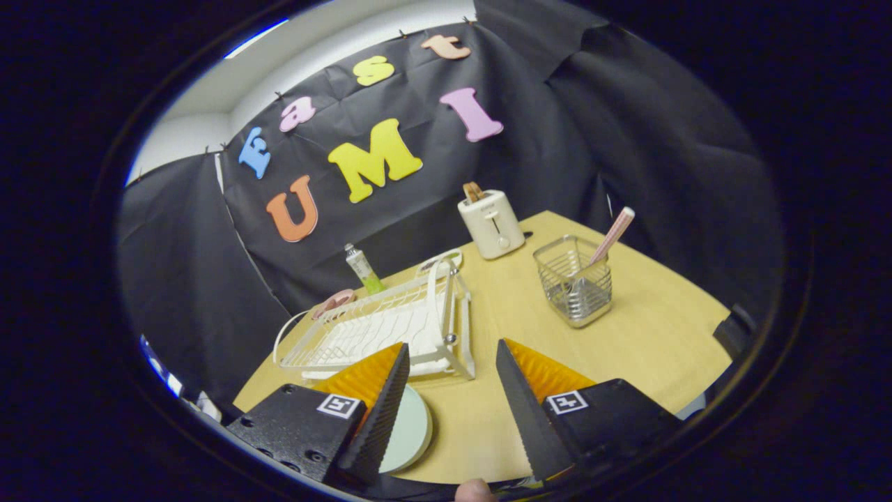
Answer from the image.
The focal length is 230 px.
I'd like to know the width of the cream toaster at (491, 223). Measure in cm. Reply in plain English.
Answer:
Side to side, the width of the cream toaster at (491, 223) is about 12.2 cm.
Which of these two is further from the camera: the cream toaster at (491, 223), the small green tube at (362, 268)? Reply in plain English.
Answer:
Of the cream toaster at (491, 223) and the small green tube at (362, 268), the camera is farther from the small green tube.
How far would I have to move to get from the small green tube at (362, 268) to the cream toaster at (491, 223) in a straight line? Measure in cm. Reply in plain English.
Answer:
The segment joining the small green tube at (362, 268) and the cream toaster at (491, 223) has a length of 43.3 cm.
